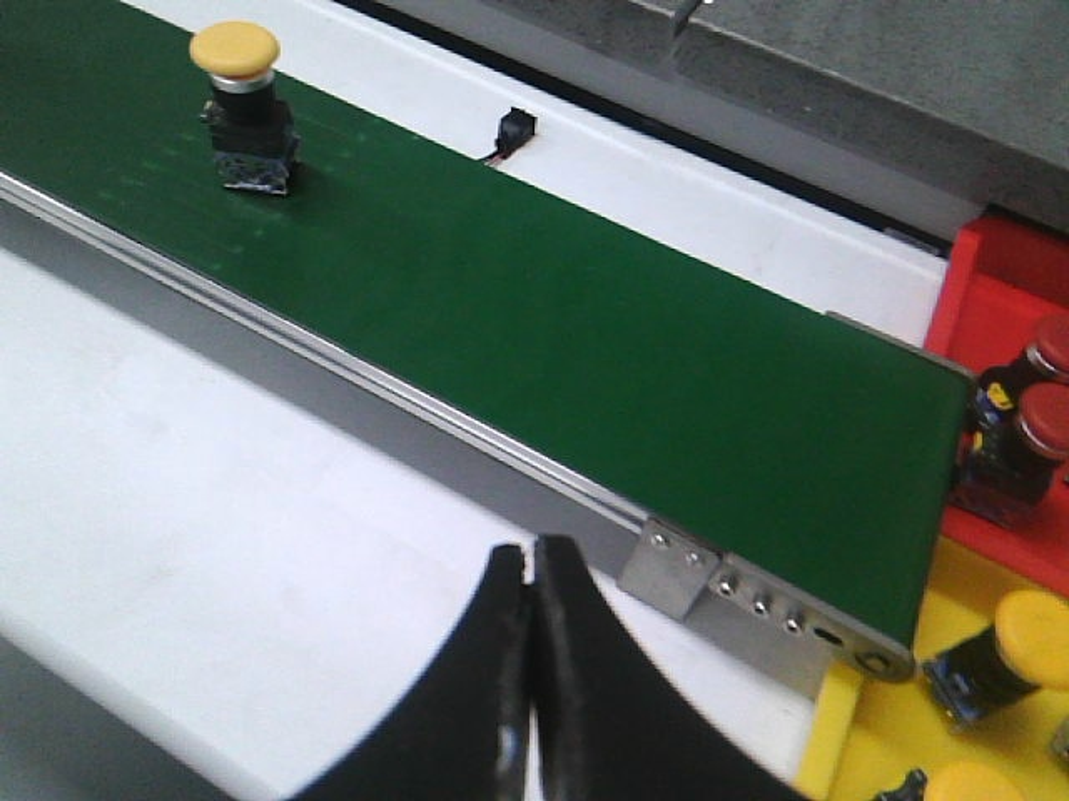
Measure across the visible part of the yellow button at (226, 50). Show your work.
Real size ≈ 3.8 cm
Edges: (191, 50), (279, 50)
Apparent size = 279 − 191 = 88 px
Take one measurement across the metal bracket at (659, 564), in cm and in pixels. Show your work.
Real size ≈ 3.4 cm
Edges: (633, 550), (703, 590)
Apparent size = √((703 − 633)² + (590 − 550)²) = 81 px
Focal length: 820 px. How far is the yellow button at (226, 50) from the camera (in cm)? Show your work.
Depth = focal length × real size ÷ apparent size = 820 × 3.8 ÷ 88 = 35.4 cm
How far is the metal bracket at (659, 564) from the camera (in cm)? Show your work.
Depth = focal length × real size ÷ apparent size = 820 × 3.4 ÷ 81 = 34.4 cm
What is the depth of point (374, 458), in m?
0.419
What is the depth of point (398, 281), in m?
0.399
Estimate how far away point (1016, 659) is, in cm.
31.4
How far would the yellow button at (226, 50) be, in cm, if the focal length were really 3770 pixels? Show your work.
Depth = focal length × real size ÷ apparent size = 3770 × 3.8 ÷ 88 = 162.8 cm
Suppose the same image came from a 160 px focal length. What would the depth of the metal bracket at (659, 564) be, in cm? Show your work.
Depth = focal length × real size ÷ apparent size = 160 × 3.4 ÷ 81 = 6.7 cm
